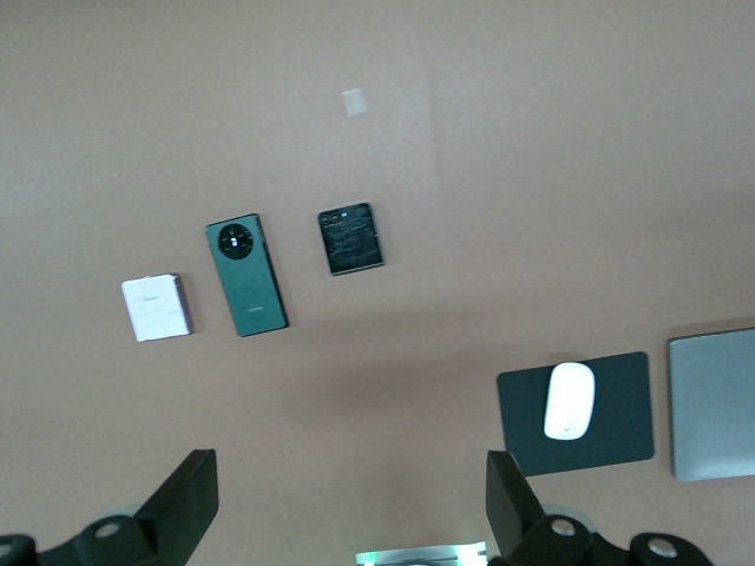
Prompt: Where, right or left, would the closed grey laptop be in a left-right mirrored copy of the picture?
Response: Left.

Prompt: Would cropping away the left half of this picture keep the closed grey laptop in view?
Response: Yes.

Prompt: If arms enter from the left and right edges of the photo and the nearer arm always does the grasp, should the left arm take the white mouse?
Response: No.

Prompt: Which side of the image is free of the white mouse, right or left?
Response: Left.

